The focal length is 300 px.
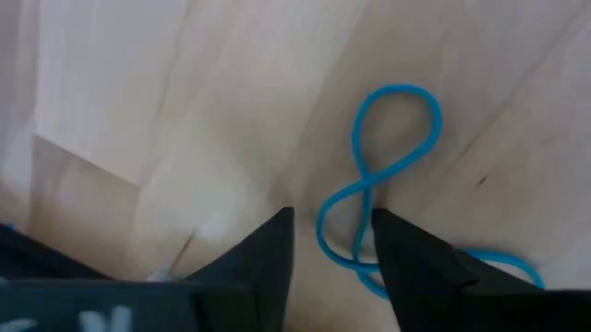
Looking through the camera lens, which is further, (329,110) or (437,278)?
(329,110)

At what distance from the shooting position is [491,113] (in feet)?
0.264

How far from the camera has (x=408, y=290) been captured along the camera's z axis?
77mm

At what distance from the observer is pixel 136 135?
0.335ft

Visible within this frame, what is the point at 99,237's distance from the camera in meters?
0.125

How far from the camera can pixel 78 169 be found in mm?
112

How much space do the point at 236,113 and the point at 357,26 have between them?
0.140 feet

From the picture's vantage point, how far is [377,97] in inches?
3.25

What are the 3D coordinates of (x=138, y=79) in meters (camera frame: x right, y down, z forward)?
(-0.051, -0.029, 0.094)

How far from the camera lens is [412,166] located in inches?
3.50

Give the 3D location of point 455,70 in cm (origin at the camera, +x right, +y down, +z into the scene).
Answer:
(4.1, -2.6, 7.8)

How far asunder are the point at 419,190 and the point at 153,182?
0.301 ft

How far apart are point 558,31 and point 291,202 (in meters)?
0.084

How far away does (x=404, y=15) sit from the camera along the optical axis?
0.246ft

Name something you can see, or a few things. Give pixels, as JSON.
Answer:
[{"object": "blue rubber band", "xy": [379, 175]}]

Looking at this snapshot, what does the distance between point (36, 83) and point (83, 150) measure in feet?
0.085

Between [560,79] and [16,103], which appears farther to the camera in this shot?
[16,103]
